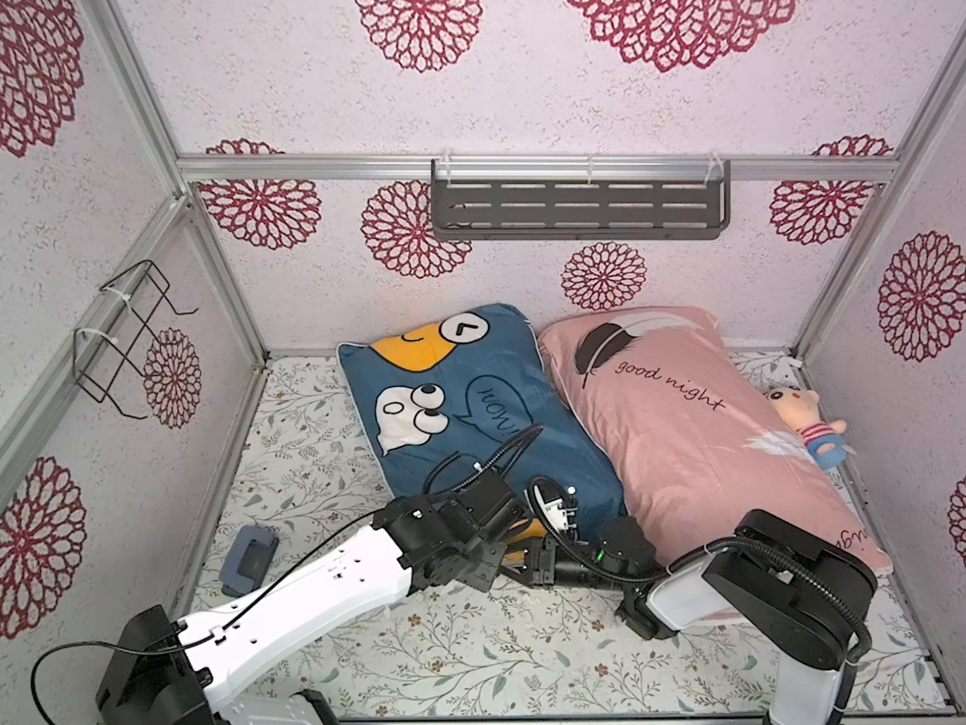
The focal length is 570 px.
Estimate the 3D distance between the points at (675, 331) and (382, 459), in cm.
58.9
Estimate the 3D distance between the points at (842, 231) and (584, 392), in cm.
57.1
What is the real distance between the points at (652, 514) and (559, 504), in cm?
16.6
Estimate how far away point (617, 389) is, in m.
0.99
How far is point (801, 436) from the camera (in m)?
1.02
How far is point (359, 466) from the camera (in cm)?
105.6
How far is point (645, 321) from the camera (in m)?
1.11
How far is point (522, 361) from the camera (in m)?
1.09
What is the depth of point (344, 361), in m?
1.19
